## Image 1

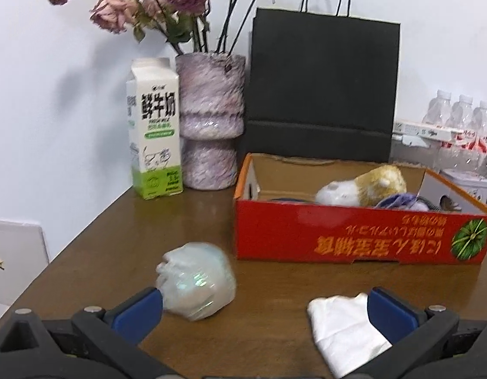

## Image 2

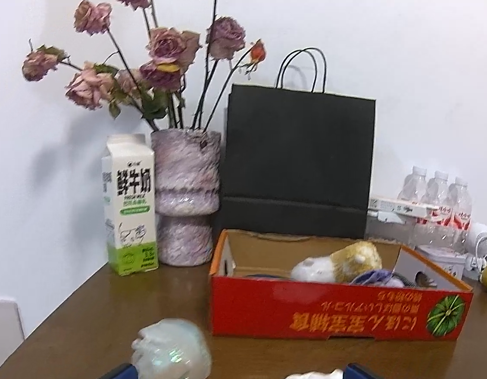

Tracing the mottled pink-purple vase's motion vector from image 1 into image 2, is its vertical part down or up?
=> down
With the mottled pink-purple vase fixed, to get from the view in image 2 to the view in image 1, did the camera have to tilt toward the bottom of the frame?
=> yes
